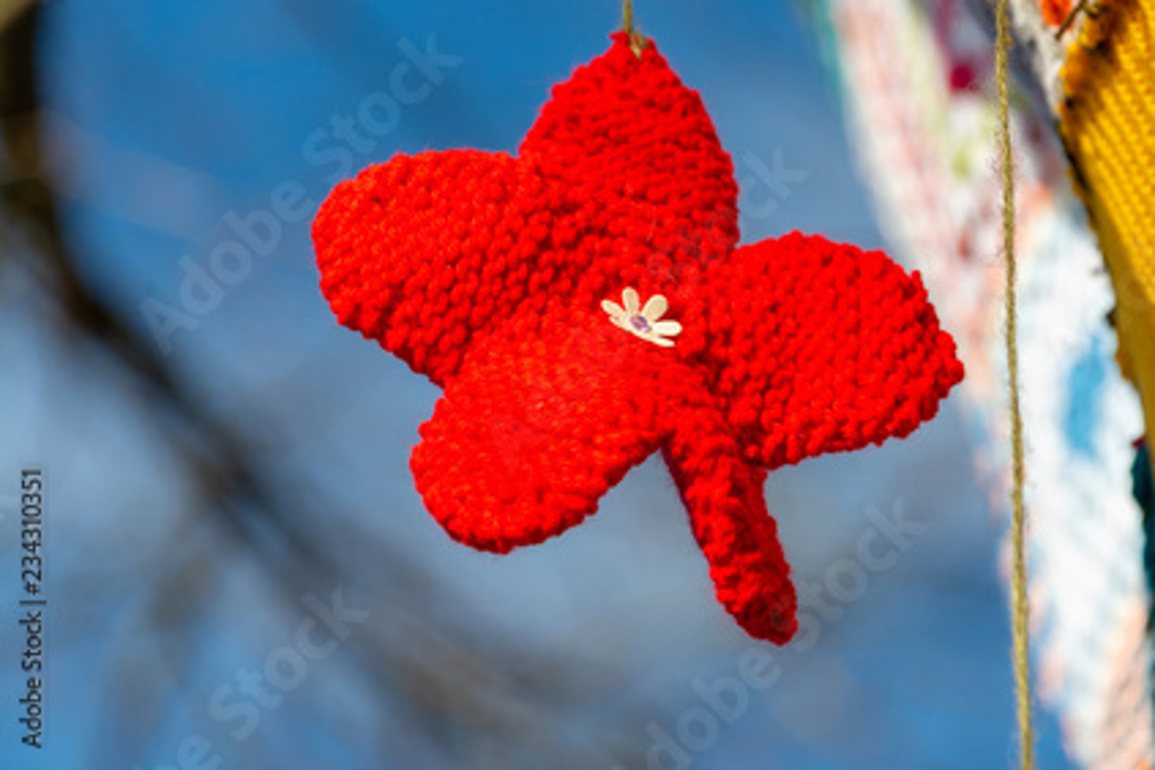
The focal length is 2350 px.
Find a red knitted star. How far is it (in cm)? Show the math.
Location: (610, 353)
Opposite edges: (320, 211), (905, 435)
Apparent size = √((905 - 320)² + (435 - 211)²) = 626 px
Physical size ≈ 14.0 cm
Depth = focal length · physical size / apparent size = 2350 · 14.0 / 626 = 52.6 cm
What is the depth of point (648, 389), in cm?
51.4
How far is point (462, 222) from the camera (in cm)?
52.3
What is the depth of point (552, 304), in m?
0.535
